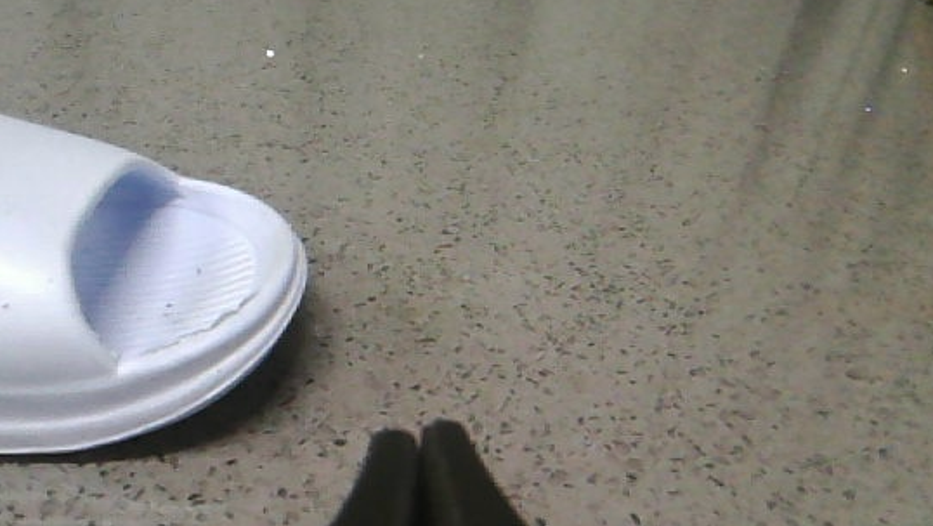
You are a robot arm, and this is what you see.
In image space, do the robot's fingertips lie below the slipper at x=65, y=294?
Yes
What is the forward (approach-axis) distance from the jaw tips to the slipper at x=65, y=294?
2.5in
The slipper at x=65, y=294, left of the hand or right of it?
Left
